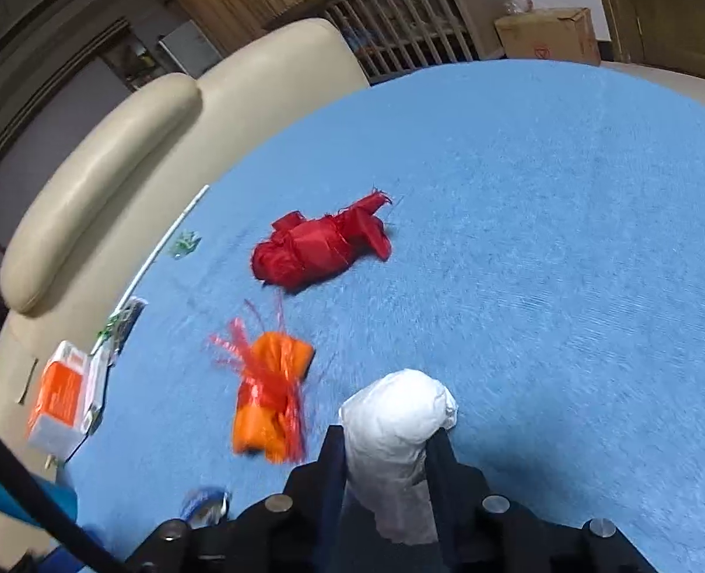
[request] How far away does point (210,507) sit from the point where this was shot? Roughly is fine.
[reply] 17 cm.
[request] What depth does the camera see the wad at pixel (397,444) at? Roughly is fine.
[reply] 10 cm.
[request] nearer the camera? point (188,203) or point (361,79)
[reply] Point (188,203).
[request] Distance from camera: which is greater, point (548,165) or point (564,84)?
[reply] Point (564,84).
